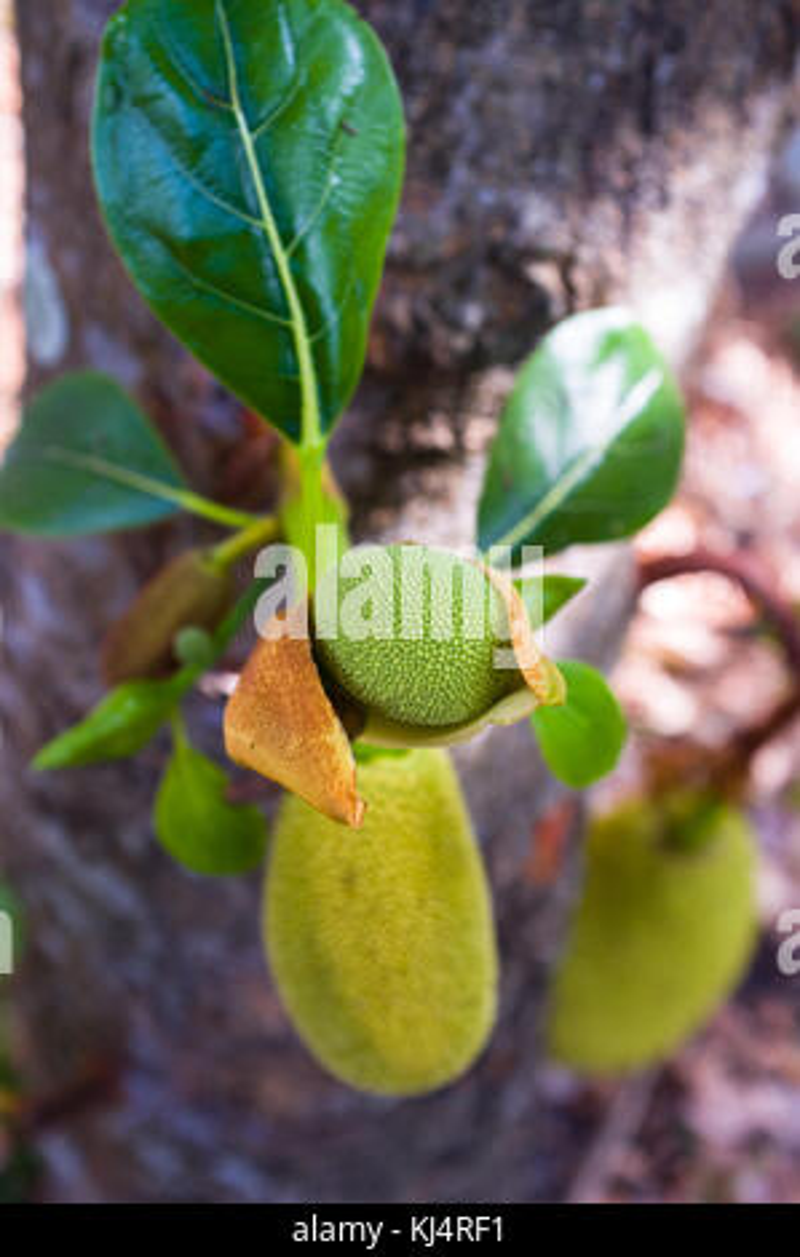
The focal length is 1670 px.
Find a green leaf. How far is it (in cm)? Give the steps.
Location: (584, 439)
Opposite edges: (515, 554), (638, 324)
Size in pixels = √((638 − 515)² + (554 − 324)²) = 261 px
Actual size ≈ 8.2 cm
Depth = focal length × actual size / size in pixels = 1670 × 8.2 / 261 = 52.5 cm
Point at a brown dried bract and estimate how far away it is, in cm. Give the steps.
Location: (292, 723)
Opposite edges: (263, 637), (333, 819)
Size in pixels = √((333 − 263)² + (819 − 637)²) = 195 px
Actual size ≈ 4.4 cm
Depth = focal length × actual size / size in pixels = 1670 × 4.4 / 195 = 37.7 cm
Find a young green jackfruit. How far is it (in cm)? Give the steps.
Location: (386, 929)
Opposite edges: (375, 758), (394, 1092)
Size in pixels = √((394 − 375)² + (1092 − 758)²) = 335 px
Actual size ≈ 9.5 cm
Depth = focal length × actual size / size in pixels = 1670 × 9.5 / 335 = 47.4 cm
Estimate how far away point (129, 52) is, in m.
0.427
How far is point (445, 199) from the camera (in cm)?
53.5
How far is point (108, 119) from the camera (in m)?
0.435
